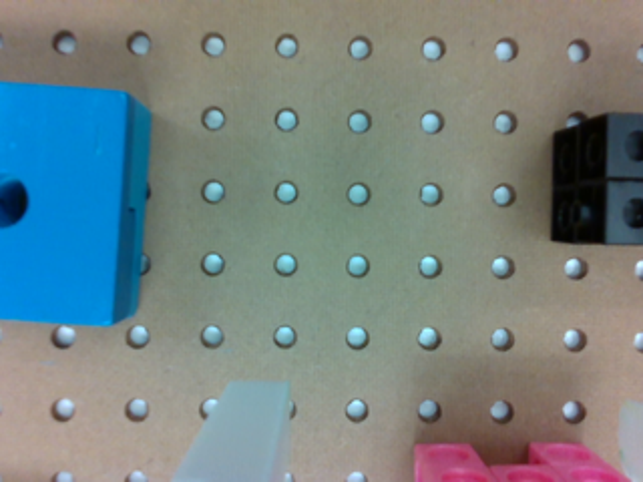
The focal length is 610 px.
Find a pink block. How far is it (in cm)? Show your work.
Location: (441, 462)
Edge pixels: (416, 462), (483, 462)
Apparent size = 483 − 416 = 67 px
True size ≈ 2.1 cm
Depth = focal length × true size / apparent size = 610 × 2.1 / 67 = 19.1 cm
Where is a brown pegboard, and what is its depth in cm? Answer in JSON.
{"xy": [252, 83], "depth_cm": 21.4}
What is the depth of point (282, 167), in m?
0.21
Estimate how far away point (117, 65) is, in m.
0.21
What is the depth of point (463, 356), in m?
0.22
